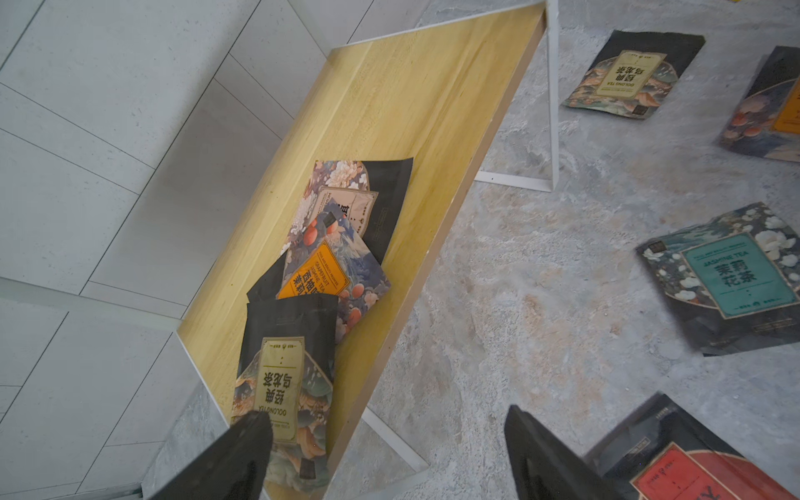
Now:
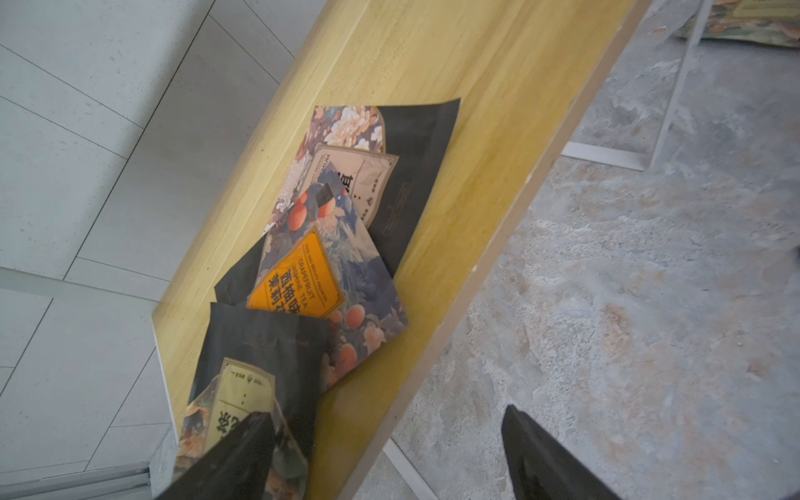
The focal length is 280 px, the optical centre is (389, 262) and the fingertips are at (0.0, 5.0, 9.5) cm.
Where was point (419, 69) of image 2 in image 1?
[386, 137]
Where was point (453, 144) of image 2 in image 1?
[411, 183]
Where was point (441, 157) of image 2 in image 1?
[404, 191]
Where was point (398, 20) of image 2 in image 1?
[370, 103]
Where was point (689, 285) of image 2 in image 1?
[576, 277]
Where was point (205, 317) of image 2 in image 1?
[238, 317]
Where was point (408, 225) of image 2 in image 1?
[388, 232]
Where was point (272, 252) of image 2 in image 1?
[293, 262]
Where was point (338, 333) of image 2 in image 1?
[347, 303]
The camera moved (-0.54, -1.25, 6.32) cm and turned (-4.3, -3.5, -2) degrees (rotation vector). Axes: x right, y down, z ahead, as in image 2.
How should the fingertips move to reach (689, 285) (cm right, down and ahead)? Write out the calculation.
Match in image 1: (576, 277)
Lens distortion: small
Corrected for the turn = (576, 277) rotated by (4.3, 3.5, 2) degrees = (601, 263)
Disparity in x = 601 - 689 = -88 px
Pixels from centre = 601 - 389 = 212 px
Depth = (focal length × move right - pixels from centre × move ahead) / disparity = (280 × (-0.54) - 212 × 6.32) / (-88) = (-151.2 - 1339.84) / (-88) = -1491.04 / (-88) = 16.9 cm
Right of the camera = (x - centre x) × depth / focal length = (689 - 389) × 16.9 / 280 = 18.1 cm
Down from the camera = (y - centre y) × depth / focal length = (285 - 262) × 16.9 / 280 = 1.4 cm
Offset = (right, down, depth) - fingertips = (18.1, 1.4, 16.9) - (0.0, 5.0, 9.5) = (18.1, -3.6, 7.4) cm
If I closed now, would that point be between the fingertips? no
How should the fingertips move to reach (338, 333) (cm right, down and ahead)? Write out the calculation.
Match in image 1: (347, 303)
Lens distortion: small
Corrected for the turn = (347, 303) rotated by (4.3, 3.5, 2) degrees = (364, 280)
Disparity in y = 280 - 333 = -53 px
Pixels from centre = 280 - 262 = 18 px
Depth = (focal length × move down - pixels from centre × move ahead) / disparity = (280 × (-1.25) - 18 × 6.32) / (-53) = (-350 - 113.76) / (-53) = -463.76 / (-53) = 8.8 cm
Right of the camera = (x - centre x) × depth / focal length = (338 - 389) × 8.8 / 280 = -1.6 cm
Down from the camera = (y - centre y) × depth / focal length = (333 - 262) × 8.8 / 280 = 2.2 cm
Offset = (right, down, depth) - fingertips = (-1.6, 2.2, 8.8) - (0.0, 5.0, 9.5) = (-1.6, -2.8, -0.7) cm
If I closed now, would that point be between the fingertips? no
